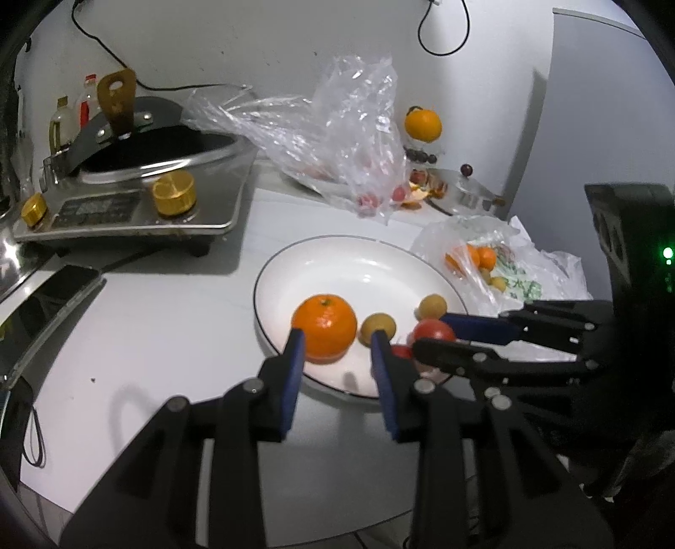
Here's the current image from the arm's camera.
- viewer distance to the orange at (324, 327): 15.3 centimeters
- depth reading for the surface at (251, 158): 30.2 centimeters
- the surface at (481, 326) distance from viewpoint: 14.6 centimeters
